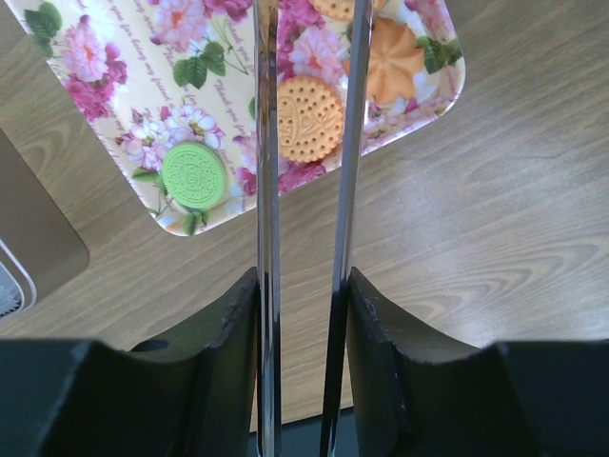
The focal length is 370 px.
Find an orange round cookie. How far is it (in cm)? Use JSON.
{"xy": [309, 107], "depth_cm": 20.9}
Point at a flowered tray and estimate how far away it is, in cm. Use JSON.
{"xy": [157, 71], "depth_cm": 22.6}
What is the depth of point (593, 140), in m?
0.20
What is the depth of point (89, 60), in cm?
23.2
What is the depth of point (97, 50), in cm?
22.8
